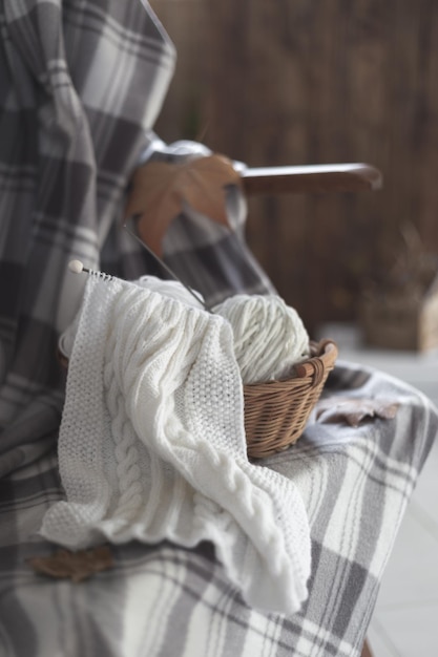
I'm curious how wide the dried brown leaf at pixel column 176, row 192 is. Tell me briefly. Close to 14.7 centimeters.
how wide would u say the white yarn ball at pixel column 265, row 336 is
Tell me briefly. Best guess: 9.6 centimeters.
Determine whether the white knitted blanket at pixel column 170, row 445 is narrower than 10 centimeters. no
